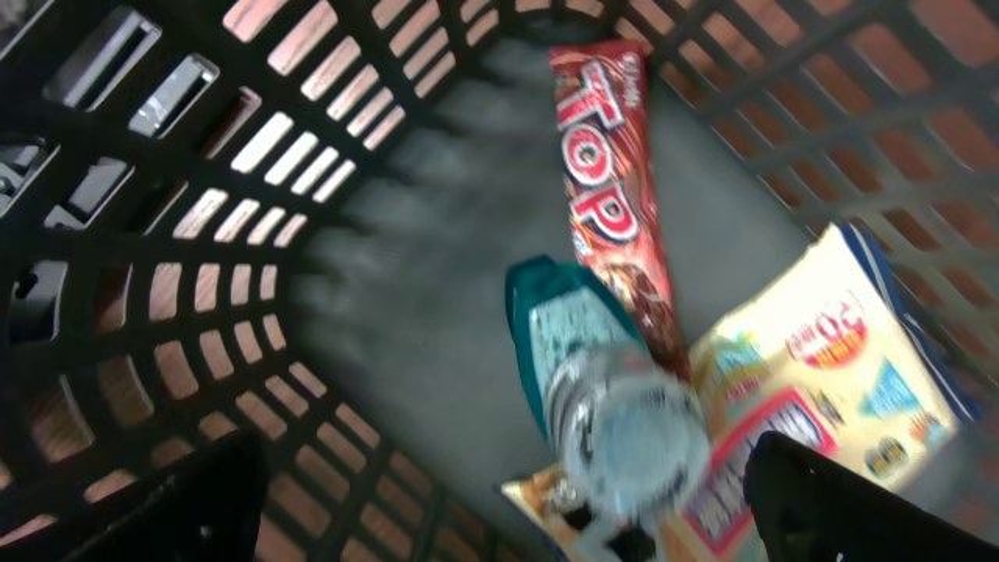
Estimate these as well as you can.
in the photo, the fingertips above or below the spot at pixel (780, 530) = above
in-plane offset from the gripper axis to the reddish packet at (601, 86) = 1.9 inches to the right; 1.9 inches up
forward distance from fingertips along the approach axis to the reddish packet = 7.5 inches
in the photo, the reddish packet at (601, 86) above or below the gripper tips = above
